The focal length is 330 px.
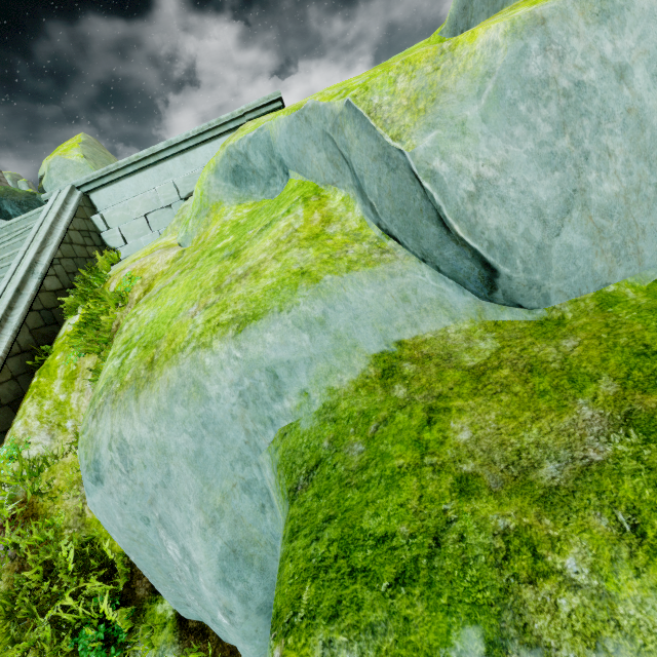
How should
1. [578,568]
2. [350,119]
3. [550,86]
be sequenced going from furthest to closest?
[350,119]
[550,86]
[578,568]

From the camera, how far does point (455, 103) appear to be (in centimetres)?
200

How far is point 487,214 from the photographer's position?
197cm

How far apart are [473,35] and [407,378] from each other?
7.15 feet

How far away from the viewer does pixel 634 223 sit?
1.89 meters

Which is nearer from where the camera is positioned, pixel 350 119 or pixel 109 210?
pixel 350 119

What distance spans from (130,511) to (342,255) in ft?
8.76

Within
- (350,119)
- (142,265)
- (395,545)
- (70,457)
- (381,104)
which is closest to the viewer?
(395,545)

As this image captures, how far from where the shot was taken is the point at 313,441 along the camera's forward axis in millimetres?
2039

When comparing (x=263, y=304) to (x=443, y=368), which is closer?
(x=443, y=368)

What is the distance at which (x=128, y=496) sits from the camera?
8.55 feet

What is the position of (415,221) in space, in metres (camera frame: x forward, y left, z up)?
(2.25, -0.59, 0.73)

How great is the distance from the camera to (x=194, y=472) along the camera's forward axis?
2.41 m

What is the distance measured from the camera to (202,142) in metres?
7.64

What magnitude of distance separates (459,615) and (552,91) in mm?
2622

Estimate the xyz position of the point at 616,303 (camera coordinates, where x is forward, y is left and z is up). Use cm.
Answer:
(191, -168, 15)

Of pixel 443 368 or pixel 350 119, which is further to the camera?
pixel 350 119

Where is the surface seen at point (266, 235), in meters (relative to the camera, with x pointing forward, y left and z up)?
(3.27, 0.62, 0.93)

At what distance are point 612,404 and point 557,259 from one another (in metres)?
0.90

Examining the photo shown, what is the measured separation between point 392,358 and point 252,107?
7561 mm

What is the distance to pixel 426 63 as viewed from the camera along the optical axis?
222 centimetres

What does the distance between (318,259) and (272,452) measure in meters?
1.45

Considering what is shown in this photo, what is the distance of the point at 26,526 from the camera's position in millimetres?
3797
